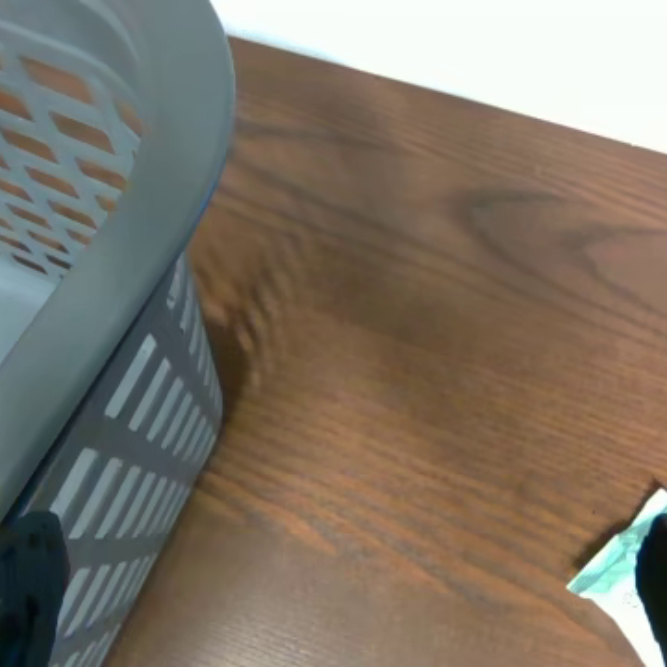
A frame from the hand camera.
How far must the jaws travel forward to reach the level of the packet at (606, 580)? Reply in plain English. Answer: Still 18.3 centimeters.
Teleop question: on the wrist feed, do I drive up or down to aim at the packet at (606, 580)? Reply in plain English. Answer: Should be down.
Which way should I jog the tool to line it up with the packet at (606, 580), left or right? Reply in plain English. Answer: Right, that's it.
